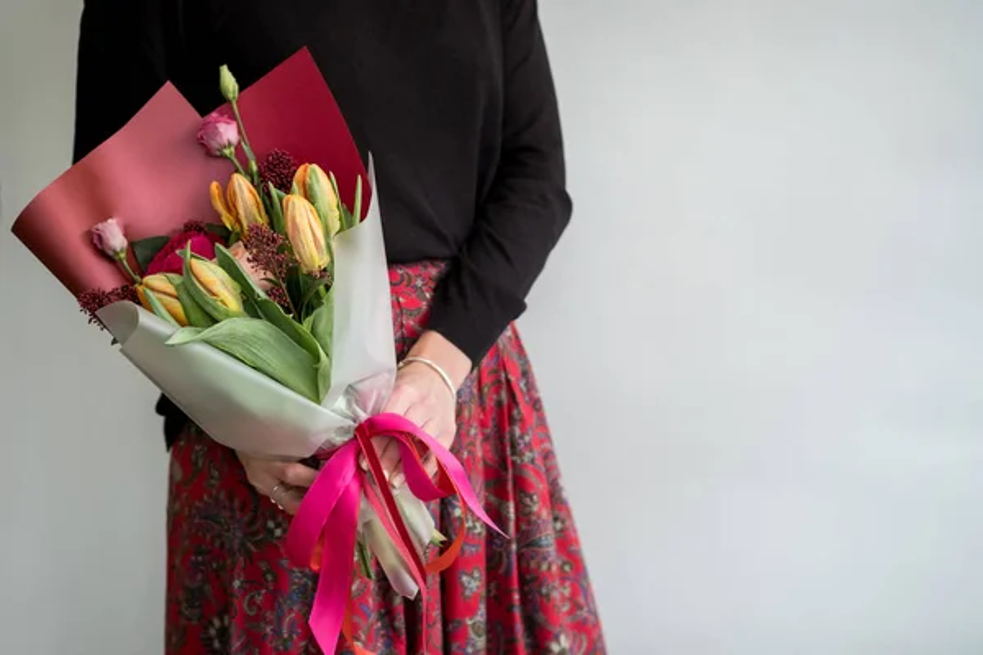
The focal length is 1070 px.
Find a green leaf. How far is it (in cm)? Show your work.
Pixel: (259, 352)
Edges: (181, 329), (317, 375)
Apparent size = √((317 - 181)² + (375 - 329)²) = 144 px
Physical size ≈ 12.2 cm
Distance = focal length · physical size / apparent size = 1070 · 12.2 / 144 = 90.7 cm
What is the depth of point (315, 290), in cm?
94.1
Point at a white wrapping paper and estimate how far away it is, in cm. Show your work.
Pixel: (272, 403)
Edges: (112, 305), (433, 521)
Apparent size = √((433 - 112)² + (521 - 305)²) = 387 px
Physical size ≈ 33.7 cm
Distance = focal length · physical size / apparent size = 1070 · 33.7 / 387 = 93.2 cm
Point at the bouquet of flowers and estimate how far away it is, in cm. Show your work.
Pixel: (259, 307)
Edges: (146, 105), (416, 591)
Apparent size = √((416 - 146)² + (591 - 105)²) = 556 px
Physical size ≈ 49.2 cm
Distance = focal length · physical size / apparent size = 1070 · 49.2 / 556 = 94.7 cm
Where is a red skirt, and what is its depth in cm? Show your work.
Pixel: (464, 598)
Edges: (169, 575), (569, 506)
Apparent size = √((569 - 169)² + (575 - 506)²) = 406 px
Physical size ≈ 43.6 cm
Distance = focal length · physical size / apparent size = 1070 · 43.6 / 406 = 114.9 cm
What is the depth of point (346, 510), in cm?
94.6
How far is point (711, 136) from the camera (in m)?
1.575
